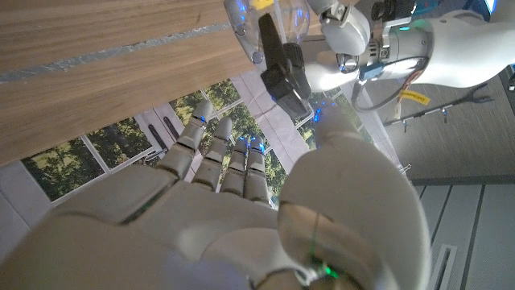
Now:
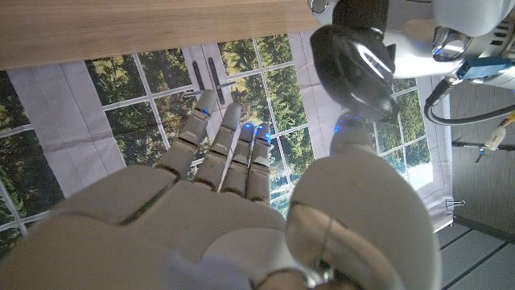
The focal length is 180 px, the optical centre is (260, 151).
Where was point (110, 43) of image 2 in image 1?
[55, 133]
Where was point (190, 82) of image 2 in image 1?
[150, 145]
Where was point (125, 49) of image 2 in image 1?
[72, 134]
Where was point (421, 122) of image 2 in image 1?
[355, 115]
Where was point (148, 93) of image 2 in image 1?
[106, 170]
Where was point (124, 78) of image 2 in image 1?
[74, 163]
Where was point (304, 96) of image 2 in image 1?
[260, 124]
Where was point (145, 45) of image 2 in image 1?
[94, 124]
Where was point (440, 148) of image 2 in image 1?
[377, 130]
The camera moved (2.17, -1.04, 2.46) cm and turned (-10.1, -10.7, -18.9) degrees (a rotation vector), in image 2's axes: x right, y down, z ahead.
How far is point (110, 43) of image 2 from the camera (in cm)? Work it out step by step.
Same point in image 1: (55, 133)
Lens distortion: small, but non-square pixels can throw off triangulation
Estimated depth ~ 39.3 cm
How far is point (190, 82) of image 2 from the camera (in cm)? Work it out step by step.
Same point in image 1: (150, 145)
Lens distortion: small, but non-square pixels can throw off triangulation
Estimated depth ~ 50.9 cm
